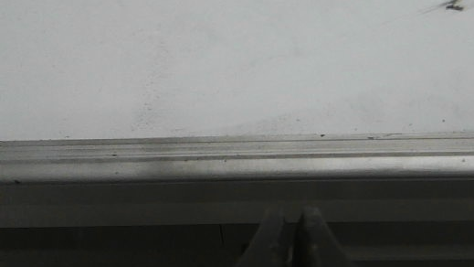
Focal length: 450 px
TCP to the rail at (292,158) along tool axis: 8.7 cm
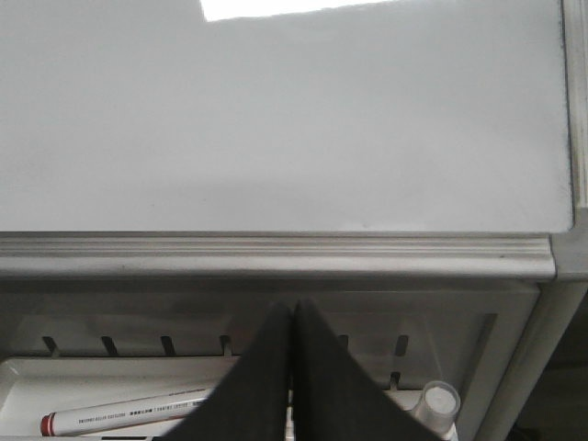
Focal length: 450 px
TCP to the rail at (276,253) along tool axis: 7.8 cm
